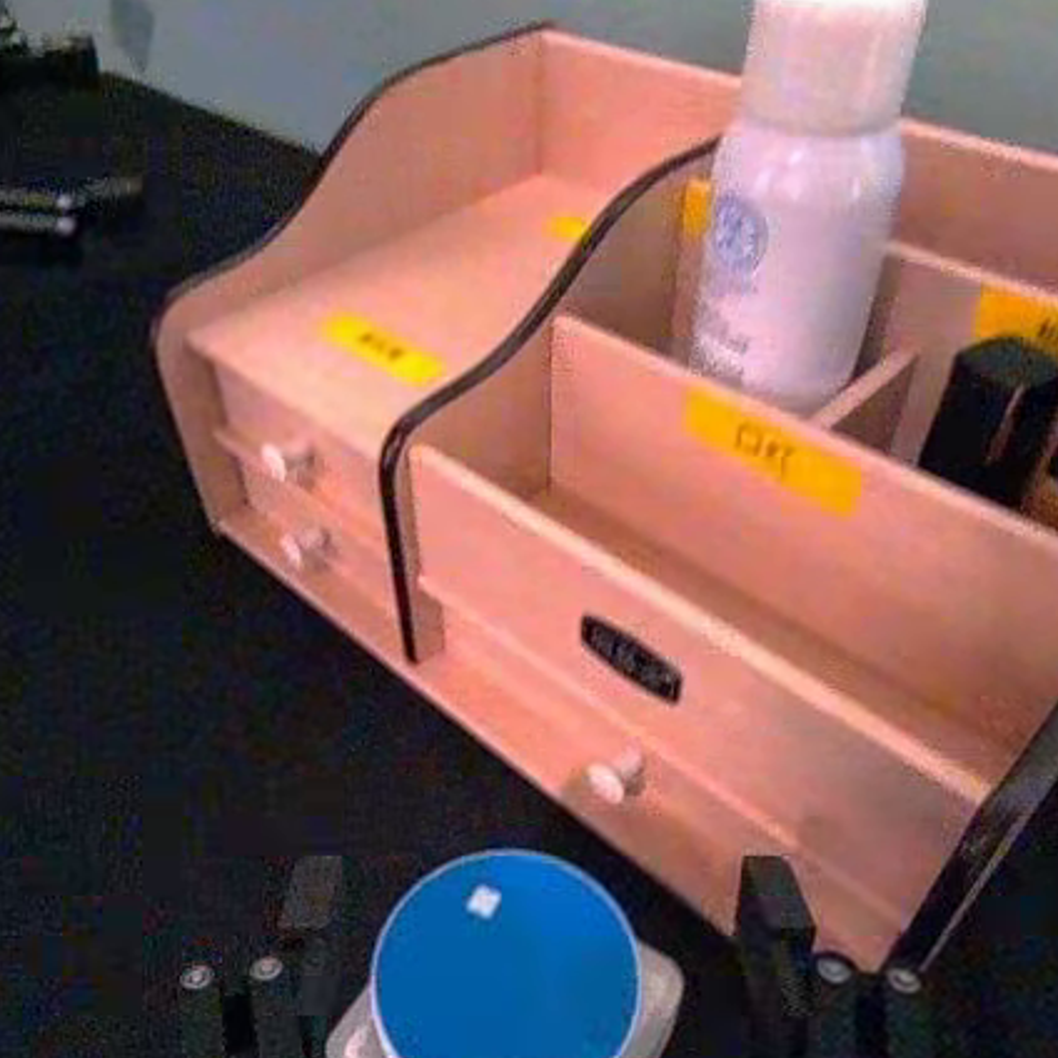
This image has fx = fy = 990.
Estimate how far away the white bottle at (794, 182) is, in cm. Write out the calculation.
Real size ≈ 4.3 cm
Edges: (712, 166), (895, 202)
Apparent size = √((895 - 712)² + (202 - 166)²) = 187 px
Depth = focal length × real size / apparent size = 990 × 4.3 / 187 = 22.8 cm
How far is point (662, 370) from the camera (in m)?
0.257
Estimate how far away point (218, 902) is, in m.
0.268
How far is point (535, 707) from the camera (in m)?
0.299
